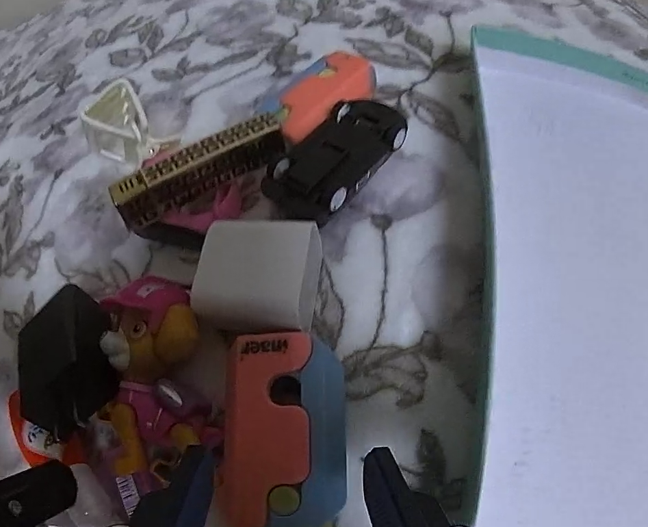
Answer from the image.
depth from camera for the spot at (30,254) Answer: about 21.2 cm
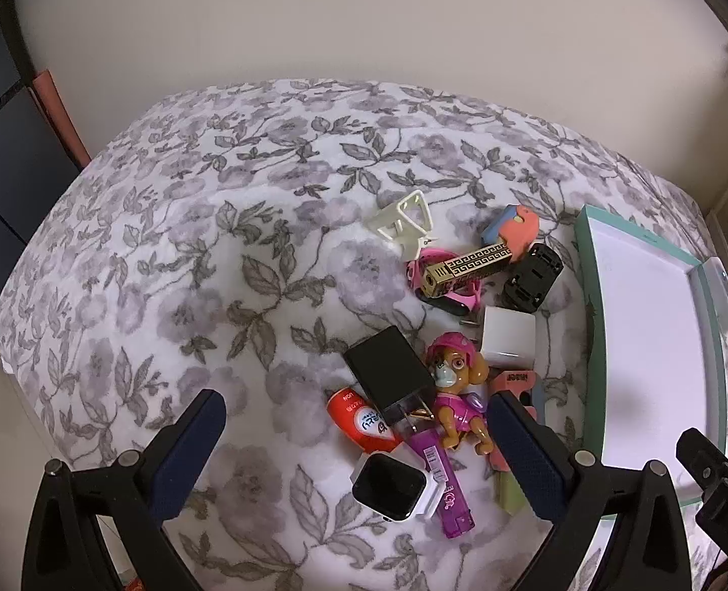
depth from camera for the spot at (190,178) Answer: about 35.0 cm
